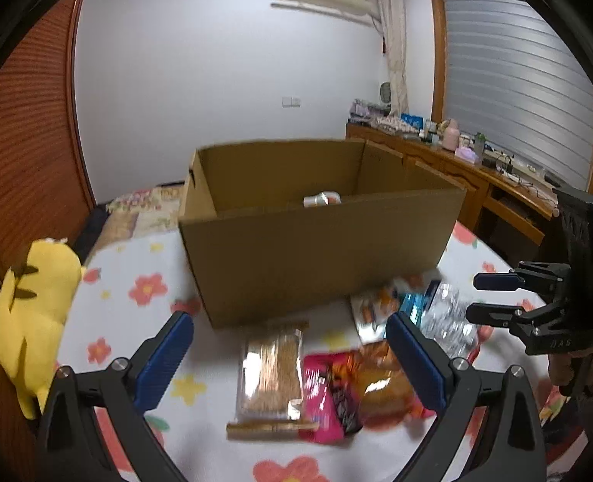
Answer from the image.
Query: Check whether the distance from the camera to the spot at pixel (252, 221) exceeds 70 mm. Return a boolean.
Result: true
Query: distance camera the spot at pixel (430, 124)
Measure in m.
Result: 1.517 m
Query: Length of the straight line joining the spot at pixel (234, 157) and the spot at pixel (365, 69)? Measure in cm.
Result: 227.0 cm
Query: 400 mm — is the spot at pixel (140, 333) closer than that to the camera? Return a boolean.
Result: true
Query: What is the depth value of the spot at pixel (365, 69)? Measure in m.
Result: 1.795 m
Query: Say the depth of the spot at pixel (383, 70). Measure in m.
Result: 1.810 m
